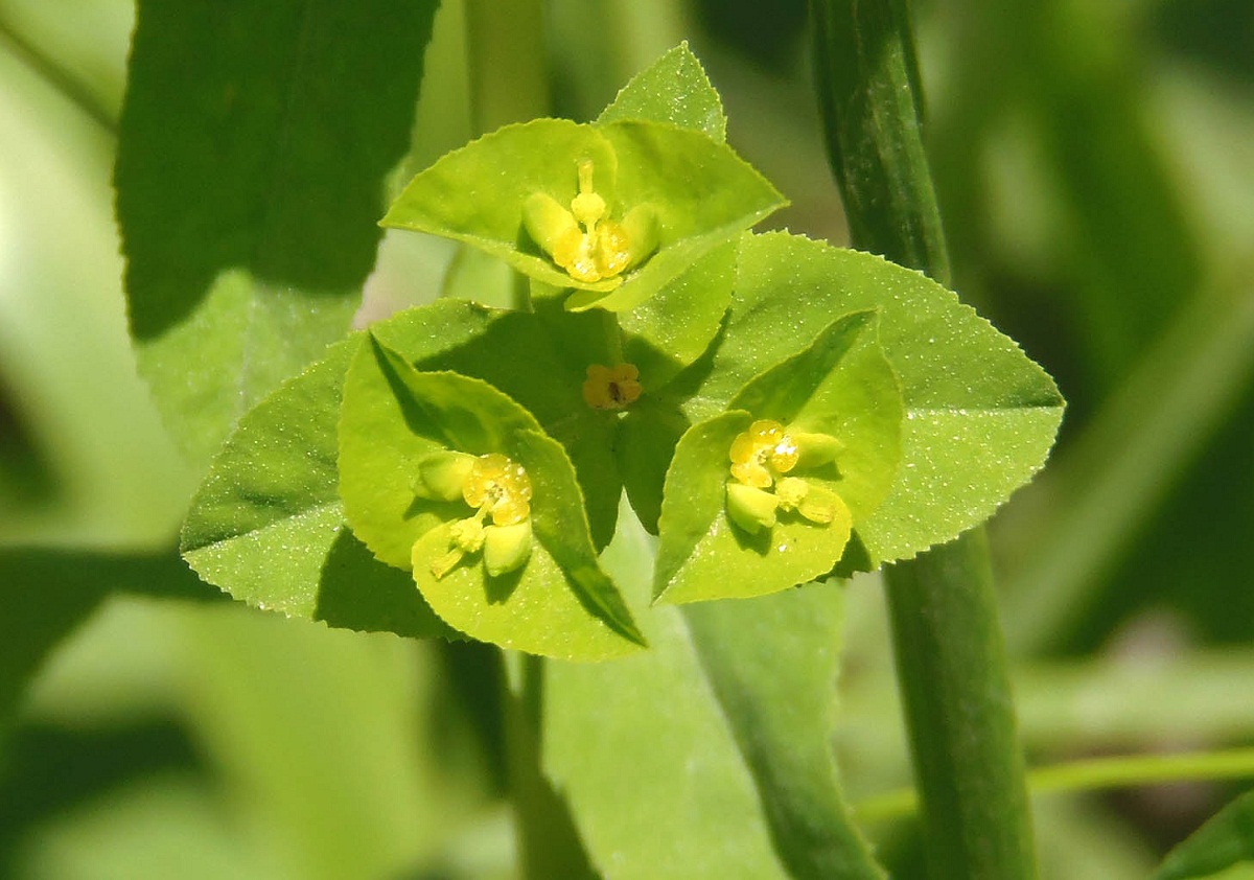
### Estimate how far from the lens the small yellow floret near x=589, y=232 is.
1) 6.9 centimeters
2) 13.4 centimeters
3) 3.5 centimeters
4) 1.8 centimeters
1

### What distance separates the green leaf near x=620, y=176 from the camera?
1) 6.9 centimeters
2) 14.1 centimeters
1

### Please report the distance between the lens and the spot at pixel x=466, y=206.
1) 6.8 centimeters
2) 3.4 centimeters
1

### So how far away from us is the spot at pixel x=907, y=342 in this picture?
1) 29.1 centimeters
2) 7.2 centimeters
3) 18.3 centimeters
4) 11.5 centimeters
2

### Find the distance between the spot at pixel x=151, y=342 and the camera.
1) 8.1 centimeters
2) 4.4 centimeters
1

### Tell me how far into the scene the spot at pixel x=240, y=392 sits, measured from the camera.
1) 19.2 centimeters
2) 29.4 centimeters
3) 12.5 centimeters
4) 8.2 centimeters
4

